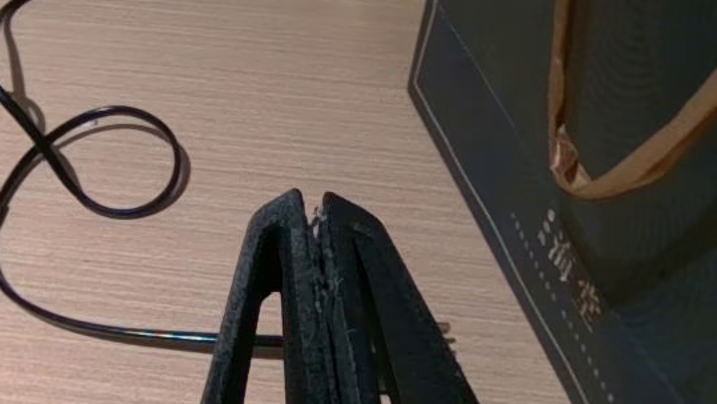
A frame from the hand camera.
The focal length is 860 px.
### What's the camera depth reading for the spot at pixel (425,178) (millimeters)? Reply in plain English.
It's 385 mm away.

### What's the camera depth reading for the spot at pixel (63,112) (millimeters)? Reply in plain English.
It's 394 mm away.

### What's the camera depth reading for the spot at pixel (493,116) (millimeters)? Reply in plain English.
It's 336 mm away.

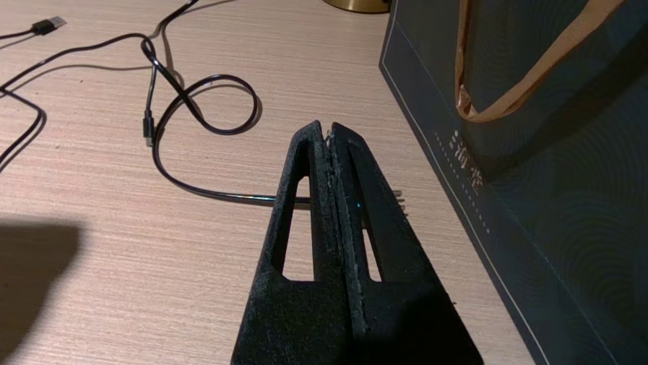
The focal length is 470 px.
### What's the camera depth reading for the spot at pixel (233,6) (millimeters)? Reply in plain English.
It's 473 mm away.

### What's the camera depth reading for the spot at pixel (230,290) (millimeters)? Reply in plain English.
It's 275 mm away.

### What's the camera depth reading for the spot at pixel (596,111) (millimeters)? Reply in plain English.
It's 194 mm away.

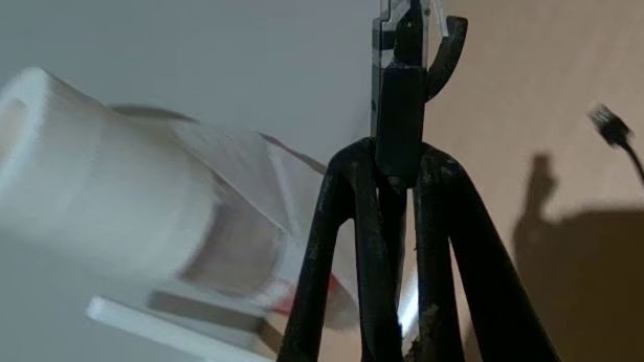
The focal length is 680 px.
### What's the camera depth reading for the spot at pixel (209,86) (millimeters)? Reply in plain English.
It's 451 mm away.

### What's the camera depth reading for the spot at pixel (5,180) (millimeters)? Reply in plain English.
It's 293 mm away.

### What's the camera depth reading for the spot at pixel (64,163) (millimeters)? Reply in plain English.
It's 302 mm away.

